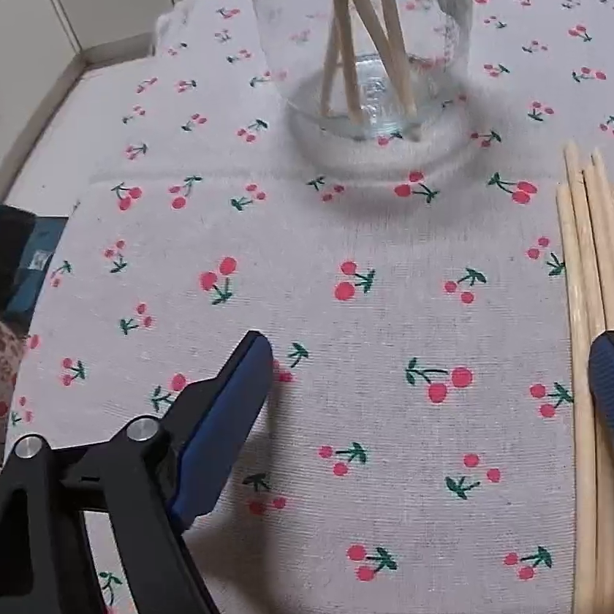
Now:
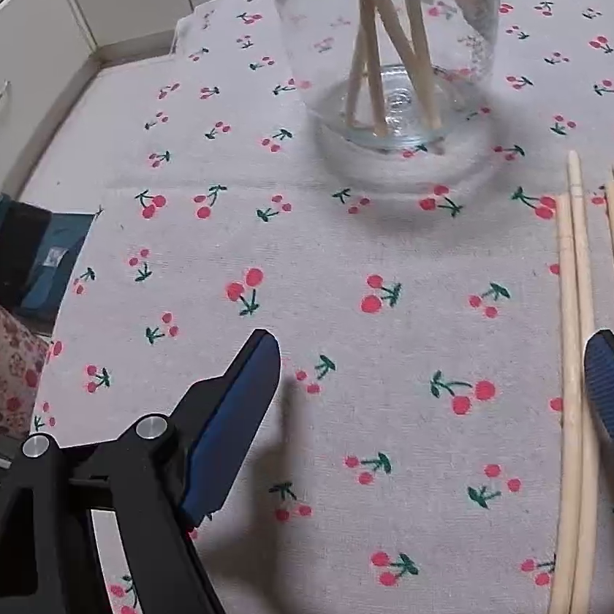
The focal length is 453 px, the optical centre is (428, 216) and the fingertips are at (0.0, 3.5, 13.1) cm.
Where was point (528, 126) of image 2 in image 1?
[505, 113]
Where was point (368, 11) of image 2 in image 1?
out of view
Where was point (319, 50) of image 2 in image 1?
[296, 41]
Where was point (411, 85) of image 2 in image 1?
[386, 74]
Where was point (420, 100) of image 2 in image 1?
[395, 87]
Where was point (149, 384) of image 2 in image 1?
[124, 376]
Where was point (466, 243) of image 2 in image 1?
[442, 228]
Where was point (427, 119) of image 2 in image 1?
[402, 106]
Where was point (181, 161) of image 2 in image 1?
[158, 154]
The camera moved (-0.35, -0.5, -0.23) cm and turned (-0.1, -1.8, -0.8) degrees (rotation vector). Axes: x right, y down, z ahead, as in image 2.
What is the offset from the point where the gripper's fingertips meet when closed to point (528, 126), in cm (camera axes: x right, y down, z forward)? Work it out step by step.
In image 1: (505, 113)
Lens distortion: small
Without the rotation = (505, 113) rotated by (0.1, 1.8, 0.8) degrees = (521, 113)
Disparity in y = 113 − 126 = -13 px
Pixels from centre = 113 − 216 = -103 px
Depth = (focal length × move down − pixels from centre × move ahead) / disparity = (453 × (-0.5) − (-103) × (-0.23)) / (-13) = (-226.5 − 23.69) / (-13) = -250.19 / (-13) = 19.2 cm
Right of the camera = (x − centre x) × depth / focal length = (528 − 428) × 19.2 / 453 = 4.2 cm
Down from the camera = (y − centre y) × depth / focal length = (126 − 216) × 19.2 / 453 = -3.8 cm
Offset = (right, down, depth) − fingertips = (4.2, -3.8, 19.2) − (0.0, 3.5, 13.1) = (4.2, -7.3, 6.1) cm
Is that point where the fingertips would close? no
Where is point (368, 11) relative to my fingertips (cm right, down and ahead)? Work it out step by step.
In image 1: out of view, so can't triangulate
Depth ≈ 12.7 cm
Right of the camera ≈ -1.8 cm
Down from the camera ≈ -6.3 cm
Offset = (right, down, depth) − fingertips = (-1.8, -6.3, 12.7) − (0.0, 3.5, 13.1) = (-1.8, -9.8, -0.4) cm
Is that point where the fingertips would close? no
